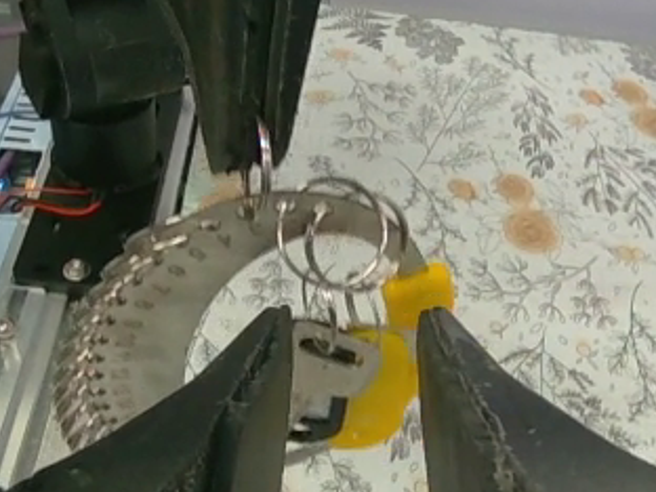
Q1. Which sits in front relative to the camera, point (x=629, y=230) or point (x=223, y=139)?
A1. point (x=223, y=139)

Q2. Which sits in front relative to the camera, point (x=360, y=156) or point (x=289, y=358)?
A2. point (x=289, y=358)

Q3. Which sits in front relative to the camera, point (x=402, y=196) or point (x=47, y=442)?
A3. point (x=47, y=442)

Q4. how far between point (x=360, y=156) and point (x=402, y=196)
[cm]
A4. 4.5 cm

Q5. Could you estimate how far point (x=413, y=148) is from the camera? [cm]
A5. 59.2 cm

